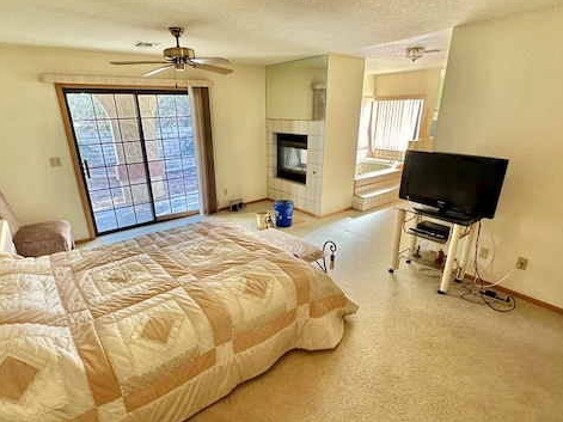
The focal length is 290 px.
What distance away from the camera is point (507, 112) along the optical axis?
2.55 meters

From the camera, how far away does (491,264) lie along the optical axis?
112 inches

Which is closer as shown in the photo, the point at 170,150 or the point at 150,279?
the point at 150,279

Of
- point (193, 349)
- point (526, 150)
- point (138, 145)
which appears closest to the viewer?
point (193, 349)

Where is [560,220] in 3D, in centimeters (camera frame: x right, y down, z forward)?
(217, 8, 243)

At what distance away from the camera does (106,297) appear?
61.3 inches

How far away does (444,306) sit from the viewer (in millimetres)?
2577

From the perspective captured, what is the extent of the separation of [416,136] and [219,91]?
14.4 ft

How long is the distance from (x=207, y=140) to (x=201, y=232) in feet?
7.70

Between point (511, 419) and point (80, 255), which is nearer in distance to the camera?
point (511, 419)

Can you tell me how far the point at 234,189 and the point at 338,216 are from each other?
1.82 m

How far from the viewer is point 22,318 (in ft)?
4.05

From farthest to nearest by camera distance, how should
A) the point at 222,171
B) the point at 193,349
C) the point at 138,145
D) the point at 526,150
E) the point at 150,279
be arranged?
1. the point at 222,171
2. the point at 138,145
3. the point at 526,150
4. the point at 150,279
5. the point at 193,349

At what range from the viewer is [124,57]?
3539mm

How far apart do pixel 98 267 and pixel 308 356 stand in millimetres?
1544

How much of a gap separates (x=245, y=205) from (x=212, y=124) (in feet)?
4.90

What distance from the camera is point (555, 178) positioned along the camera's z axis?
2410 millimetres

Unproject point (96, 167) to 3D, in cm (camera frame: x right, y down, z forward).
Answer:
(-247, -56, 376)

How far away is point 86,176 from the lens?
11.9 feet

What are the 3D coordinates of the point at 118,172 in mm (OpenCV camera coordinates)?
(-2283, -525, 3978)

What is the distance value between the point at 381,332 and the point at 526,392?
843mm

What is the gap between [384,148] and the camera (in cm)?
716
